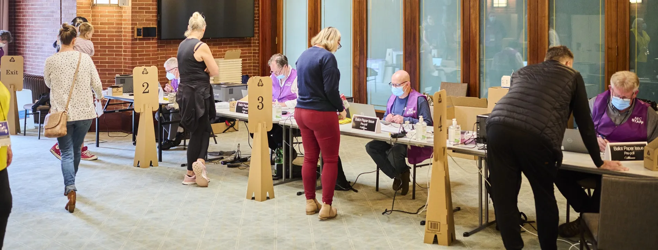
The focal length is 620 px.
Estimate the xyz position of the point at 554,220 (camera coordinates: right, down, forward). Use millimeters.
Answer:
(1246, 528, 3445)

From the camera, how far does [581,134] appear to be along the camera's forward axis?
3.40 m

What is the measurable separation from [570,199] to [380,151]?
5.50ft

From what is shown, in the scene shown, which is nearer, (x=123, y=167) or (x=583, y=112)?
(x=583, y=112)

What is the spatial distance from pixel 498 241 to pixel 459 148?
2.17 ft

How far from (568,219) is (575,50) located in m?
3.63

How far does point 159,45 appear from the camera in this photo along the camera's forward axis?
357 inches

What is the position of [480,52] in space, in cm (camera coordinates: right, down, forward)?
(195, -93, 800)

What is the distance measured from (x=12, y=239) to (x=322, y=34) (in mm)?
2503

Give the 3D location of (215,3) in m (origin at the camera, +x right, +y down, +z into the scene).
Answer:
(-1.73, -1.86, 9.55)

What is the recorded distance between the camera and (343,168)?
642cm

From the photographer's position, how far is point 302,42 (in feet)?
32.7

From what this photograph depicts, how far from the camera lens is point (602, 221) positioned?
2.91m

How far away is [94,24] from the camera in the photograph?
852cm

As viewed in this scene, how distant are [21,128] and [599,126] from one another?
7763 mm

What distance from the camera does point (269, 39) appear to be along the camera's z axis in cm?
1030

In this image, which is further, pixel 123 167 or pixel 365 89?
pixel 365 89

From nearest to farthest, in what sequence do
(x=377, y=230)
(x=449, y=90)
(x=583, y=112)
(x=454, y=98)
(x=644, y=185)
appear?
(x=644, y=185), (x=583, y=112), (x=377, y=230), (x=454, y=98), (x=449, y=90)

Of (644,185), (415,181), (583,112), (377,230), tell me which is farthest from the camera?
(415,181)

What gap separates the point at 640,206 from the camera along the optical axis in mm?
2814

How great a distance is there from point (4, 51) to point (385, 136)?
24.4 ft

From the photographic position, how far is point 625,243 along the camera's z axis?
2.88 meters

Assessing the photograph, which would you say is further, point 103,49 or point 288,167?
point 103,49
